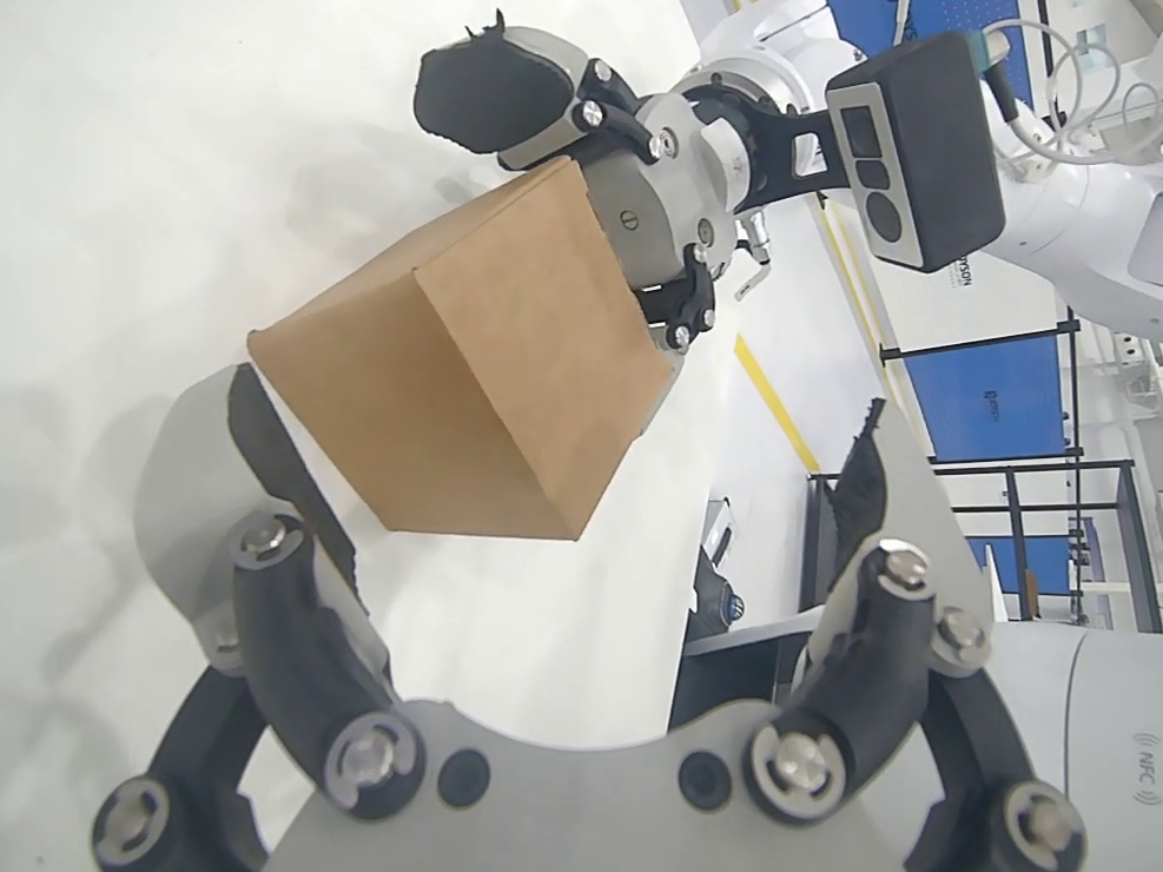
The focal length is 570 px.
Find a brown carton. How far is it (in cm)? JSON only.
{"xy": [478, 377], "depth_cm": 12.9}
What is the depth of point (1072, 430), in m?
3.82
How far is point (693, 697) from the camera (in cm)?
73.5
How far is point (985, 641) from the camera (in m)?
0.08
